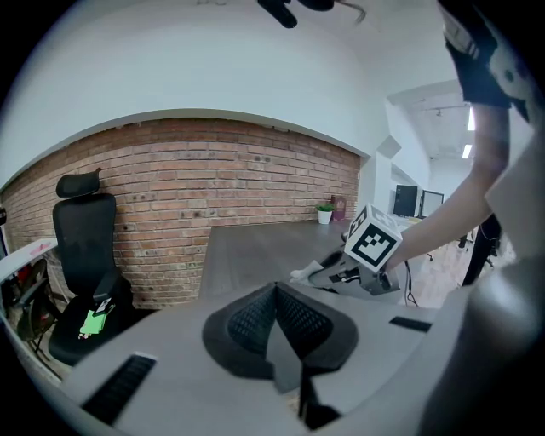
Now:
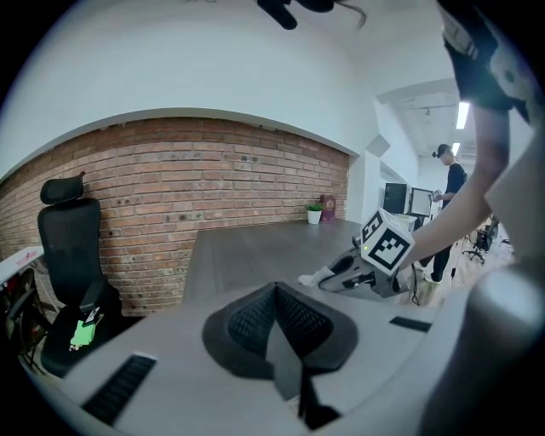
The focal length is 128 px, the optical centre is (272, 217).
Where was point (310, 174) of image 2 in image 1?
[321, 174]
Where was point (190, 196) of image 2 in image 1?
[204, 194]
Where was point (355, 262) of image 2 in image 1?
moved
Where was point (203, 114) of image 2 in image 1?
[218, 115]
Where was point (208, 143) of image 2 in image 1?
[222, 143]
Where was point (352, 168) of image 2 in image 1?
[362, 169]
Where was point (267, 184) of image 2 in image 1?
[279, 184]
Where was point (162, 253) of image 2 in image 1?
[175, 248]
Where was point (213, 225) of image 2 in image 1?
[226, 222]
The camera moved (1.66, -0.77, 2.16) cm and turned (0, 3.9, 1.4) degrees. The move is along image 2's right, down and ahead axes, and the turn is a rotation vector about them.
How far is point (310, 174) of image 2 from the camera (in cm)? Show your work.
In image 1: (321, 174)
Lens distortion: small
Corrected for the turn = (321, 174) rotated by (0, -3.9, -1.4) degrees = (310, 174)
Shift in x = 310 - 310 = 0 px, too small to triangulate
Estimated depth ≈ 101.9 cm
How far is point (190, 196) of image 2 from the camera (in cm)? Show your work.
In image 1: (204, 194)
Lens distortion: too large to triangulate
Estimated depth ≈ 67.5 cm
